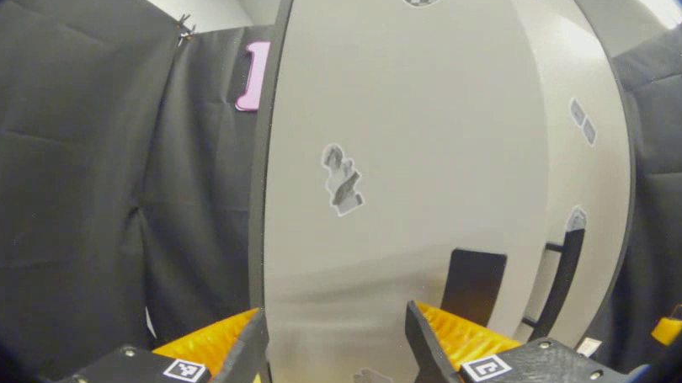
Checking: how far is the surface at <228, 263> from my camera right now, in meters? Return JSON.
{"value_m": 0.876}
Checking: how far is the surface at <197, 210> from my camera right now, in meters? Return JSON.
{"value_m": 0.867}
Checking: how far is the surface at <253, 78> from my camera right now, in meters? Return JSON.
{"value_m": 0.884}
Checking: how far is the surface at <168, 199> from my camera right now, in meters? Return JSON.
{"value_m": 0.857}
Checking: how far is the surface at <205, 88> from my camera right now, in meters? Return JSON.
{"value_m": 0.883}
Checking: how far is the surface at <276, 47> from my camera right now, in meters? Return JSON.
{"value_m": 0.278}
